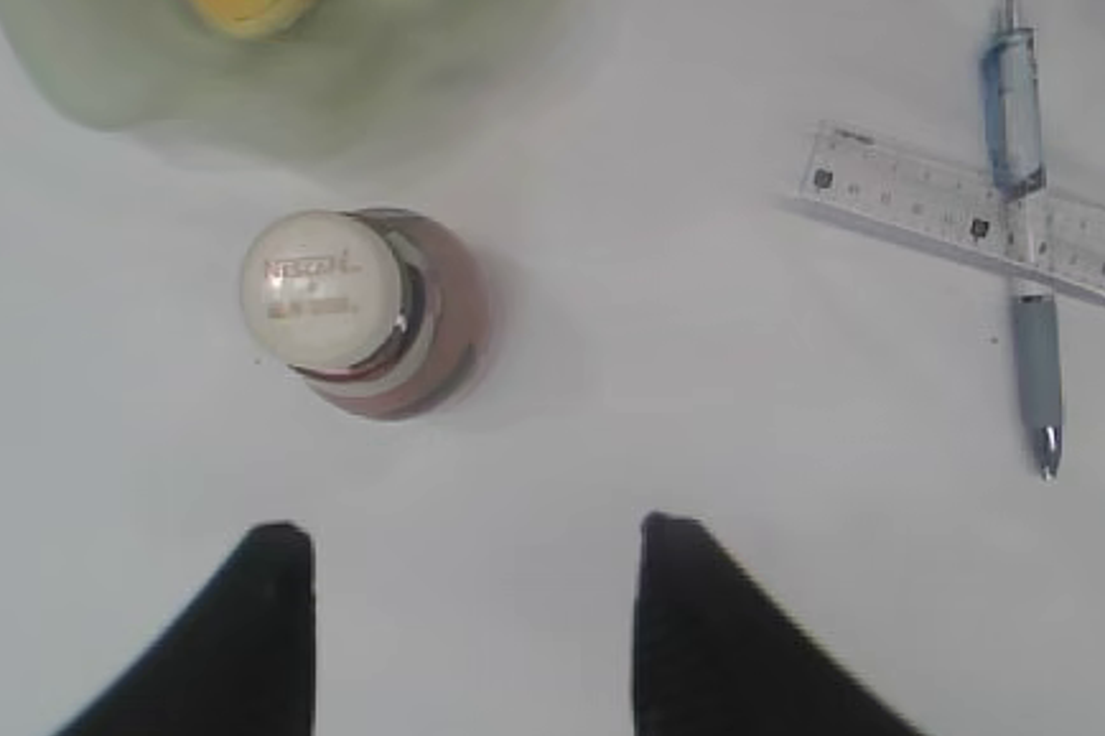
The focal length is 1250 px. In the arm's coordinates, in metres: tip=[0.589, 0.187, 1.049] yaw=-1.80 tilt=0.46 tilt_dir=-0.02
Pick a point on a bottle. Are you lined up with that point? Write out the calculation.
Bottle: at (365, 299)
Where the gripper would land: (550, 452)
Gap right in the image ≈ -0.033 m
Gap up in the image ≈ 0.039 m
Image right, in the arm's axes = (cos(yaw), sin(yaw)) = (cos(-1.80), sin(-1.80)) = (-0.227, -0.974)
Image up, in the arm's axes = (-sin(yaw), cos(yaw)) = (0.974, -0.227)
Move = gap right × image right + gap up × image up = -0.033 × (-0.227, -0.974) + 0.039 × (0.974, -0.227) = (0.045, 0.023) m
Target = tip + move = (0.589, 0.187) + (0.045, 0.023) = (0.634, 0.210) m
Distance to move = √(0.045² + 0.023²) = 0.051 m
Lined up (within 0.02 m)? 0.051 ≥ 0.02, so no
